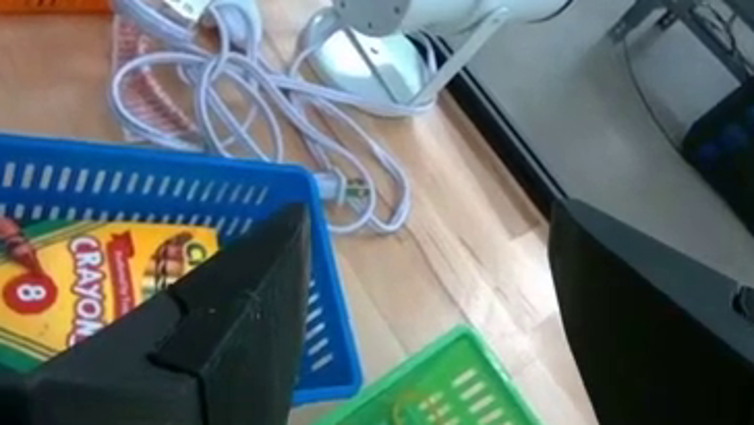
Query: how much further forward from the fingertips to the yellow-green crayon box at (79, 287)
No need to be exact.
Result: about 13 cm
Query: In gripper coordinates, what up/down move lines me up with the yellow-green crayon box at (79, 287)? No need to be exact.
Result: down: 10 cm
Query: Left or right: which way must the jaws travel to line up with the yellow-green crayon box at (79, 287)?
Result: left
